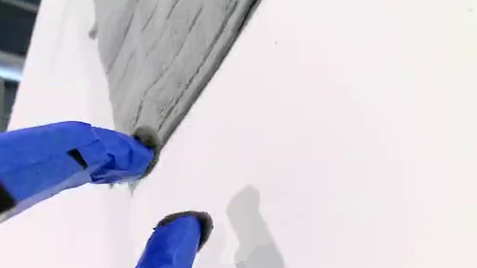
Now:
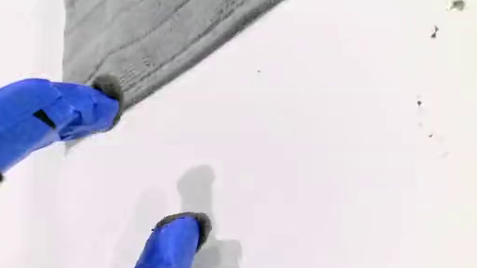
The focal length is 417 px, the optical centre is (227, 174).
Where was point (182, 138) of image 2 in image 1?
[220, 136]
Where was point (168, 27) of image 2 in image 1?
[187, 46]
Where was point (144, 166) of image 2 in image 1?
[195, 178]
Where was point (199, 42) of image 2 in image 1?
[215, 44]
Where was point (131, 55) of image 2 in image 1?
[163, 85]
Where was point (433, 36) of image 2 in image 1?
out of view
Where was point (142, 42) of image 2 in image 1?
[169, 70]
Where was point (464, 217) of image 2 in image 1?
out of view
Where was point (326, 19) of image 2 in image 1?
out of view
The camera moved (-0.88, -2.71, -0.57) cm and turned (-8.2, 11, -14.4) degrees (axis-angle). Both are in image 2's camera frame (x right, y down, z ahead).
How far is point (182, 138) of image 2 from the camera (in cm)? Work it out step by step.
In image 1: (220, 136)
Lens distortion: small
Without the rotation = (220, 136) rotated by (8.2, -11, 14.4) degrees = (156, 63)
Shift in y = 63 - 138 = -75 px
Pixels from centre = 63 - 174 = -111 px
Depth = (focal length · move down - pixels from centre · move ahead) / shift = (417 · (-2.71) - (-111) · (-0.57)) / (-75) = (-1130.07 - 63.27) / (-75) = -1193.34 / (-75) = 15.9 cm
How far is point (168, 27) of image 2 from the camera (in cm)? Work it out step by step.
In image 1: (187, 46)
Lens distortion: small
Without the rotation = (187, 46) rotated by (8.2, -11, 14.4) degrees = (144, -45)
Shift in y = -45 - 27 = -72 px
Pixels from centre = -45 - 174 = -219 px
Depth = (focal length · move down - pixels from centre · move ahead) / shift = (417 · (-2.71) - (-219) · (-0.57)) / (-72) = (-1130.07 - 124.83) / (-72) = -1254.9 / (-72) = 17.4 cm
